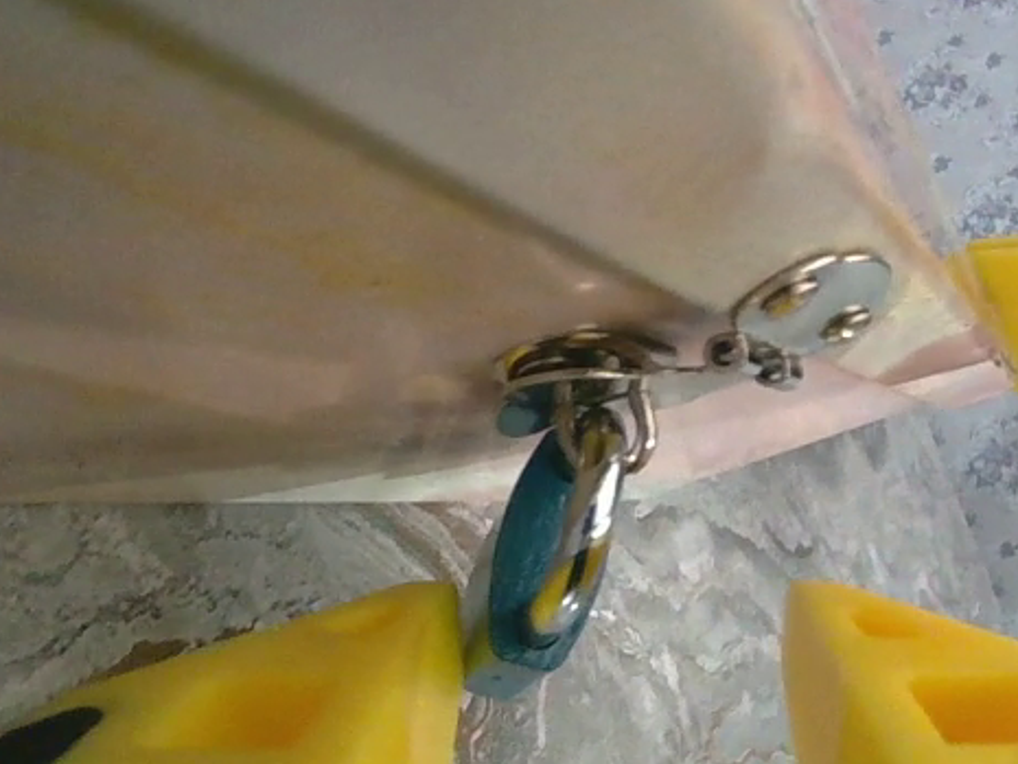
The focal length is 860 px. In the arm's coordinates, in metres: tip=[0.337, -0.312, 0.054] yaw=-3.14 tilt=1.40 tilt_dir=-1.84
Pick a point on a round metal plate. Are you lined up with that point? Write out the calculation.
Round metal plate: pixel (789, 294)
Where the gripper would land, going straight down: (521, 657)
Gap right in the image ≈ -0.020 m (measured in the arm's xy plane; from this camera angle, the point appears right of the landing spot)
Gap up in the image ≈ 0.016 m
Image right, in the arm's axes = (cos(yaw), sin(yaw)) = (cos(-3.14), sin(-3.14)) = (-1.000, -0.002)
Image up, in the arm's axes = (-sin(yaw), cos(yaw)) = (0.002, -1.000)
Move = gap right × image right + gap up × image up = -0.020 × (-1.000, -0.002) + 0.016 × (0.002, -1.000) = (0.020, -0.016) m
Target = tip + move = (0.337, -0.312) + (0.020, -0.016) = (0.357, -0.328) m
Length of the move = √(0.020² + (-0.016)²) = 0.026 m
Lined up (within 0.02 m)? 0.026 ≥ 0.02, so no
